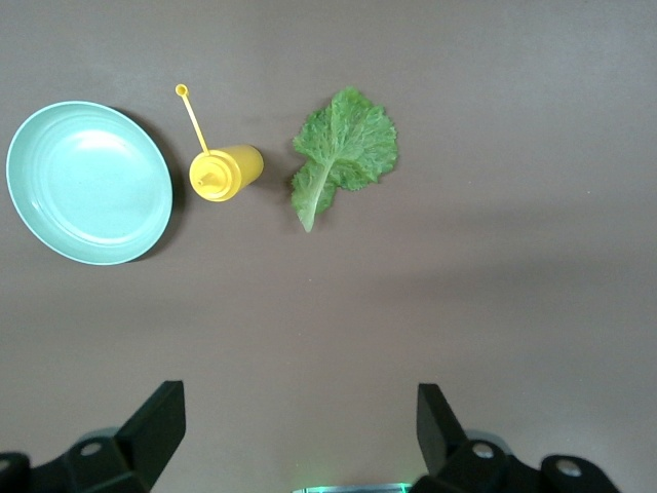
Prompt: If sunlight bounced off a mirror at the green lettuce leaf and landed on the yellow squeeze bottle near <226, 171>, which way in the frame would the reflected light travel, left or right?
Response: left

Prompt: After rotating the picture a whole turn, is the green lettuce leaf on the left or right of the yellow squeeze bottle near <226, 171>?
Response: right

